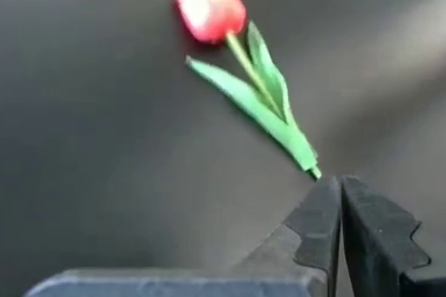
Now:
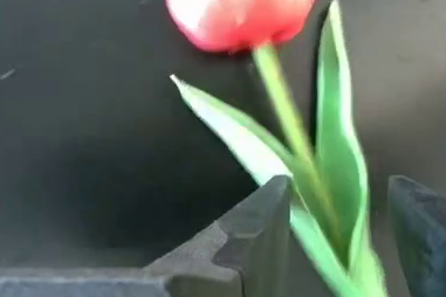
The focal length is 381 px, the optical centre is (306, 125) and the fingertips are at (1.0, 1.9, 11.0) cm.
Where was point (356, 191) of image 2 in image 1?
[279, 88]
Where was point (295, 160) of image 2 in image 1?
[252, 85]
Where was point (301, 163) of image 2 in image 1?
[255, 84]
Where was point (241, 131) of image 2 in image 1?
[226, 72]
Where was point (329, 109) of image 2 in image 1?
[260, 63]
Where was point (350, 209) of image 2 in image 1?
[278, 96]
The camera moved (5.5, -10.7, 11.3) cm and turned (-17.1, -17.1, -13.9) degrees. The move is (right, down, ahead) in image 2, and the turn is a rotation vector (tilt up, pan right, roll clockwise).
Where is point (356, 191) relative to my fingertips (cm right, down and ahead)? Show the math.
Same point in image 1: (279, 88)
Lens distortion: small
Corrected for the turn = (279, 88) rotated by (17.1, 17.1, 13.9) degrees = (423, -28)
Disparity in y = -28 - 191 = -219 px
Pixels from centre = -28 - 125 = -153 px
Depth = (focal length * move down - pixels from centre * move ahead) / disparity = (381 * (-10.7) - (-153) * 11.3) / (-219) = (-4076.7 - (-1728.9)) / (-219) = -2347.8 / (-219) = 10.7 cm
Right of the camera = (x - centre x) * depth / focal length = (356 - 306) * 10.7 / 381 = 1.4 cm
Down from the camera = (y - centre y) * depth / focal length = (191 - 125) * 10.7 / 381 = 1.9 cm
From the fingertips = (right, down, depth) - fingertips = (1.4, 1.9, 10.7) - (1.0, 1.9, 11.0) = (0.4, 0.0, -0.3) cm
Between the fingers? yes
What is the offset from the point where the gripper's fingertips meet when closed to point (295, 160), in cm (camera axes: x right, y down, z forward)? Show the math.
Same point in image 1: (252, 85)
Lens distortion: small
Corrected for the turn = (252, 85) rotated by (17.1, 17.1, 13.9) degrees = (394, -37)
Disparity in y = -37 - 160 = -197 px
Pixels from centre = -37 - 125 = -162 px
Depth = (focal length * move down - pixels from centre * move ahead) / disparity = (381 * (-10.7) - (-162) * 11.3) / (-197) = (-4076.7 - (-1830.6)) / (-197) = -2246.1 / (-197) = 11.4 cm
Right of the camera = (x - centre x) * depth / focal length = (295 - 306) * 11.4 / 381 = -0.3 cm
Down from the camera = (y - centre y) * depth / focal length = (160 - 125) * 11.4 / 381 = 1.0 cm
From the fingertips = (right, down, depth) - fingertips = (-0.3, 1.0, 11.4) - (1.0, 1.9, 11.0) = (-1.3, -0.9, 0.4) cm
Between the fingers? maybe
